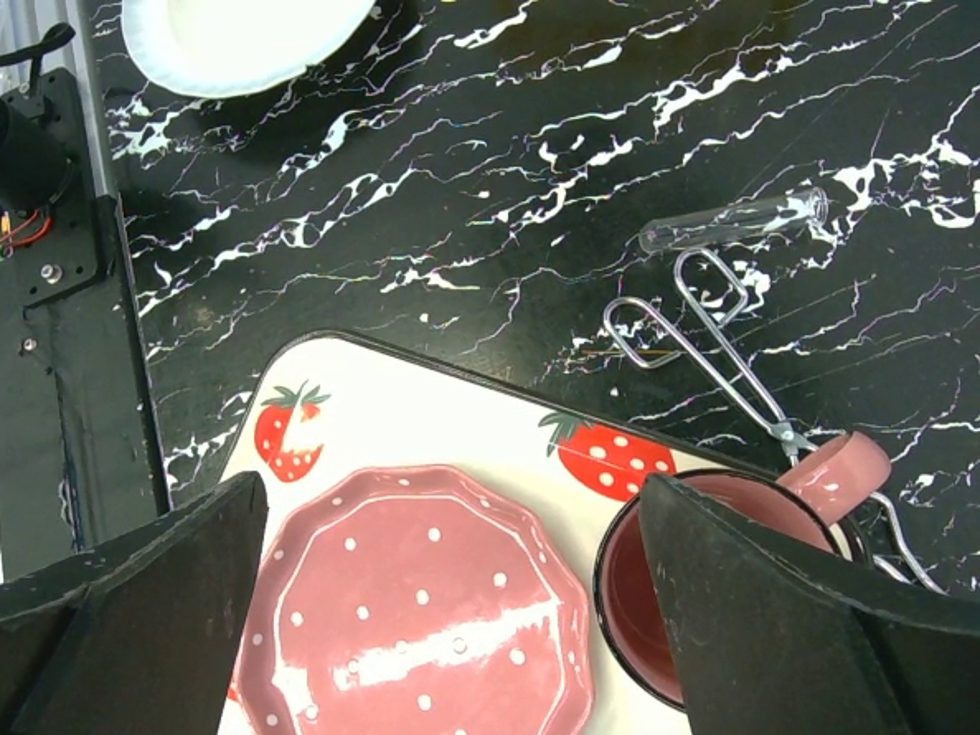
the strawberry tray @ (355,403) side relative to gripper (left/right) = Left
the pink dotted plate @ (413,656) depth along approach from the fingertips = 40 mm
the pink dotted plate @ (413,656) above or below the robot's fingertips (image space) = Below
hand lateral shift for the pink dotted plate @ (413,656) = Left: 23 mm
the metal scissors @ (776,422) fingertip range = 266 mm
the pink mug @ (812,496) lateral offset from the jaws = Right: 131 mm
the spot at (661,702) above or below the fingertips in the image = Below
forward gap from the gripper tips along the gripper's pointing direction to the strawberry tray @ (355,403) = 177 mm
